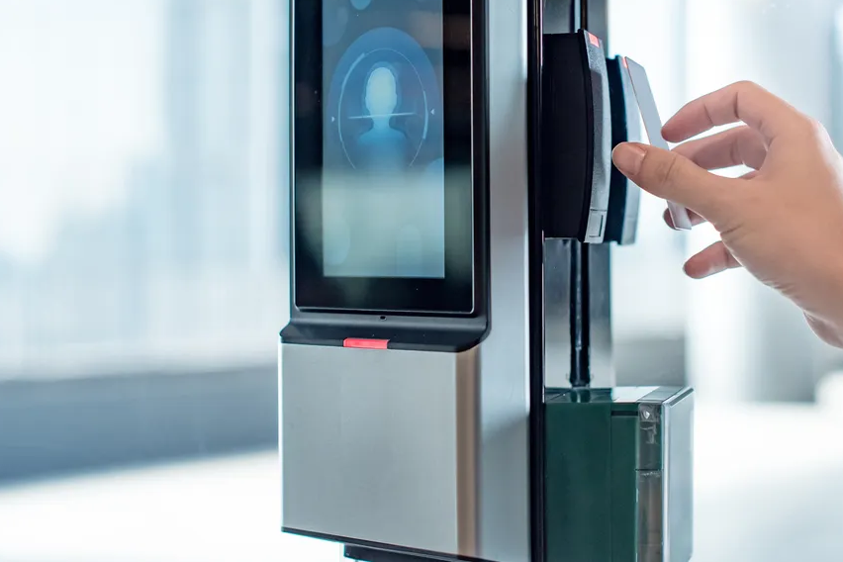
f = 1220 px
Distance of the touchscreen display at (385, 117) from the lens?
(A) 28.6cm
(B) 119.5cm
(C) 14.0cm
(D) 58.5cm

D

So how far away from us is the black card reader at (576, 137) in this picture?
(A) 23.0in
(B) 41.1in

A

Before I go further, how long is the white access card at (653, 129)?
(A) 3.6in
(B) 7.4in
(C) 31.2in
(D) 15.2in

A

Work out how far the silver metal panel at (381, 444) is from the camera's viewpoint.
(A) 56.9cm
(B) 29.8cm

A

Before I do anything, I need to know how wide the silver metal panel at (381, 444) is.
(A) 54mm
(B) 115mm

B

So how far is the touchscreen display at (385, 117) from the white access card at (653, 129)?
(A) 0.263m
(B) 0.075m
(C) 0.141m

C

